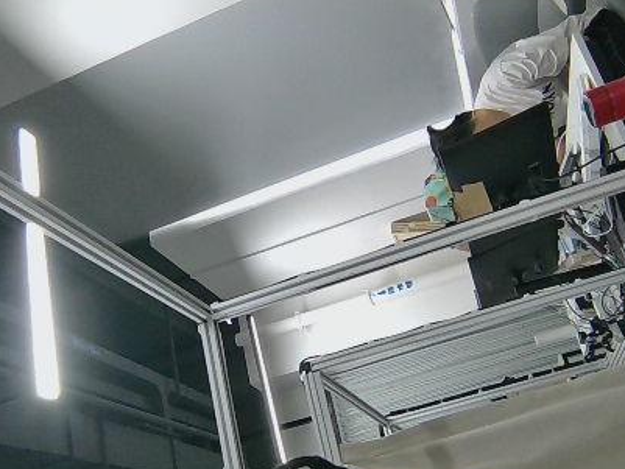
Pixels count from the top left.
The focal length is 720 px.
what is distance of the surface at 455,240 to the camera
about 1.369 meters

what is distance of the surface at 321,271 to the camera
about 1.434 meters

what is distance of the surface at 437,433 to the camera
about 1.841 meters

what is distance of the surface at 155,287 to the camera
about 1.252 meters

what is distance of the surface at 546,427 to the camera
about 1.763 meters

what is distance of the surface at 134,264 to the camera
about 1.186 meters

